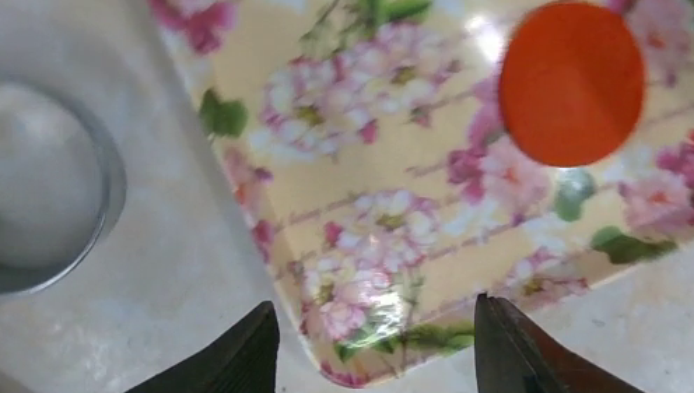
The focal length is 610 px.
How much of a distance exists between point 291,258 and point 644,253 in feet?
0.479

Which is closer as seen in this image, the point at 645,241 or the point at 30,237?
the point at 30,237

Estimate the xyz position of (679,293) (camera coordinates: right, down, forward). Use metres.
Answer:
(0.153, 0.044, 0.265)

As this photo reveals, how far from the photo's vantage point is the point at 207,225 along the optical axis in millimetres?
230

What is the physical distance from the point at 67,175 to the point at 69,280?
39 millimetres

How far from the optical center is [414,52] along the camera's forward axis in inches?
9.09

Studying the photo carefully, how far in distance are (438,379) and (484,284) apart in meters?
0.046

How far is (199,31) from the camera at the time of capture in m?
0.221

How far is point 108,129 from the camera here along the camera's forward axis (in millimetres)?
223

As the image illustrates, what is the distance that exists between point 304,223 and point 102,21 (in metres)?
0.099

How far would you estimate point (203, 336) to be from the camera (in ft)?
0.775

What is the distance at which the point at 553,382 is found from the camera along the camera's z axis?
3.56 inches

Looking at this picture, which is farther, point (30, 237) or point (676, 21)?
point (676, 21)

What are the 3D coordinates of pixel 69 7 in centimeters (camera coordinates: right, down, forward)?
(-9.5, -6.4, 21.6)

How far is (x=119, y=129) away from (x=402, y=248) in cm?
11.4

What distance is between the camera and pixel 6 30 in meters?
0.215

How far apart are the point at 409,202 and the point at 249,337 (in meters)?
0.135

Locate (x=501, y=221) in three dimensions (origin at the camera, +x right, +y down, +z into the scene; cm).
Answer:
(6.3, 1.0, 24.4)

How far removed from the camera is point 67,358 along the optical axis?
0.754ft

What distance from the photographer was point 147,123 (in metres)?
0.224

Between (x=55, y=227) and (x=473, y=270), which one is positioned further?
(x=473, y=270)
